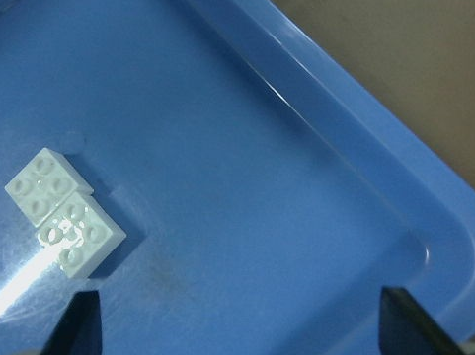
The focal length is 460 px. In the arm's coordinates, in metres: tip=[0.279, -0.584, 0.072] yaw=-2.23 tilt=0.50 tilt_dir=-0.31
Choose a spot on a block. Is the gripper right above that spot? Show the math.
Block: pixel (41, 185)
Going straight down, the gripper lands at: (256, 304)
Offset right in the picture: about -0.109 m
Offset up in the picture: about 0.062 m
Picture right, in the arm's axes = (cos(yaw), sin(yaw)) = (cos(-2.23), sin(-2.23)) = (-0.612, -0.790)
Picture up, in the arm's axes = (-sin(yaw), cos(yaw)) = (0.790, -0.612)
Move = offset right * picture right + offset up * picture up = -0.109 * (-0.612, -0.790) + 0.062 * (0.790, -0.612) = (0.116, 0.048) m
Goal = tip + move = (0.279, -0.584) + (0.116, 0.048) = (0.395, -0.536) m
Length of the move = sqrt(0.116^2 + 0.048^2) = 0.126 m
Lined up (within 0.02 m)? 0.126 >= 0.02, so no
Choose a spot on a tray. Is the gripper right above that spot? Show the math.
Tray: pixel (97, 37)
Going straight down, the gripper lands at: (256, 304)
Offset right in the picture: about -0.090 m
Offset up in the picture: about 0.160 m
Picture right, in the arm's axes = (cos(yaw), sin(yaw)) = (cos(-2.23), sin(-2.23)) = (-0.612, -0.790)
Picture up, in the arm's axes = (-sin(yaw), cos(yaw)) = (0.790, -0.612)
Move = offset right * picture right + offset up * picture up = -0.090 * (-0.612, -0.790) + 0.160 * (0.790, -0.612) = (0.181, -0.027) m
Goal = tip + move = (0.279, -0.584) + (0.181, -0.027) = (0.460, -0.611) m
Length of the move = sqrt(0.181^2 + (-0.027)^2) = 0.183 m
Lined up (within 0.02 m)? 0.183 >= 0.02, so no
